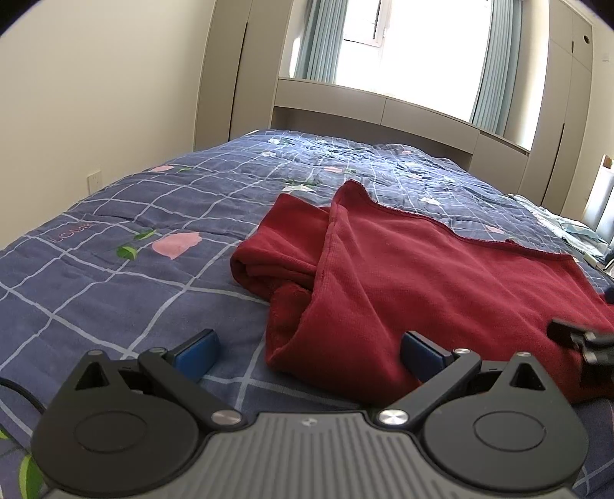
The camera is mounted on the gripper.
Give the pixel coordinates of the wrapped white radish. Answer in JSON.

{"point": null}

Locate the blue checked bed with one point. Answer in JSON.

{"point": [114, 288]}

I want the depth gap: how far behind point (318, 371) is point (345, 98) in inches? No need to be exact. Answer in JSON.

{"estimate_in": 57}

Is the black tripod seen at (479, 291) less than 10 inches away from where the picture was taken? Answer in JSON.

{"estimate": null}

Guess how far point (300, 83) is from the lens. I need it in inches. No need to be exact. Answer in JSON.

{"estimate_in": 61}

